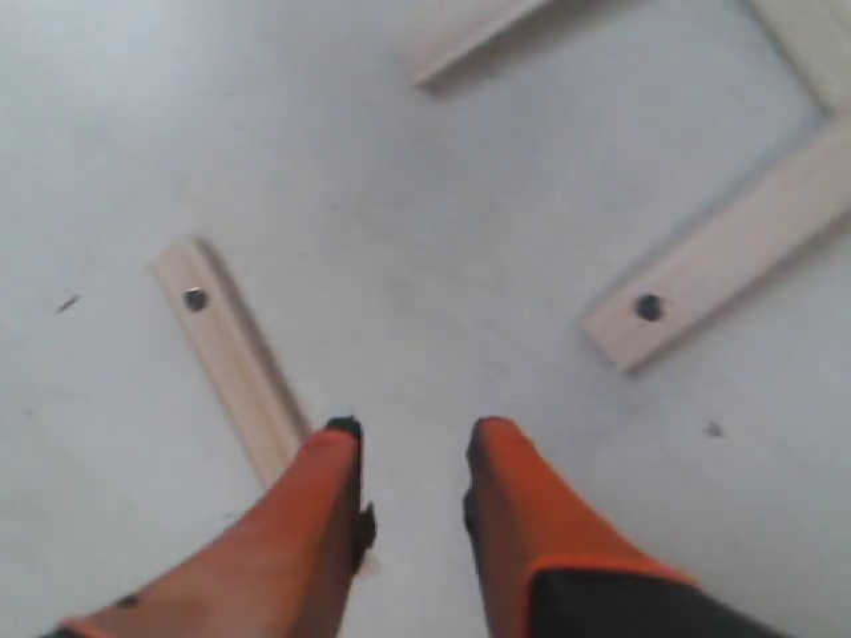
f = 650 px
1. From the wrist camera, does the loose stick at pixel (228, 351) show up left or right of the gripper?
left
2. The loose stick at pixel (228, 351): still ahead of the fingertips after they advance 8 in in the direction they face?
no
